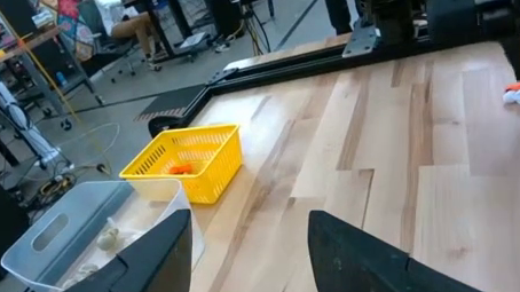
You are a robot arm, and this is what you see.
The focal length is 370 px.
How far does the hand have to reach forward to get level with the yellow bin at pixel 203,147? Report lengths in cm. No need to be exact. 43 cm along the approach axis.
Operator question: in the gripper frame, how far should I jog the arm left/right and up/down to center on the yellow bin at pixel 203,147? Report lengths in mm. Aligning the claw with the yellow bin at pixel 203,147 in the tool frame takes 33 mm to the left and 114 mm down.
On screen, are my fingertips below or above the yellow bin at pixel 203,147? In the photo, the fingertips are below the yellow bin at pixel 203,147.
